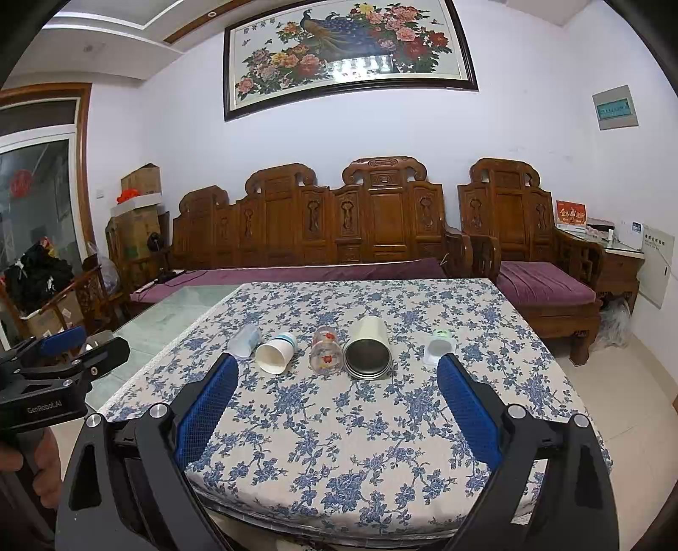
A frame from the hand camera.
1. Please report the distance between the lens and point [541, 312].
Maybe 86.6 centimetres.
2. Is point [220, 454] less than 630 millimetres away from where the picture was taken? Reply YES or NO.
YES.
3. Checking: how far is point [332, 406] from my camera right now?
41.7 centimetres from the camera.
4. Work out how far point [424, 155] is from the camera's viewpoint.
That's 141.7 centimetres.
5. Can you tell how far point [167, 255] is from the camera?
189.2 centimetres from the camera.
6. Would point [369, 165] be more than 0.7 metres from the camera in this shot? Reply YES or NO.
YES.
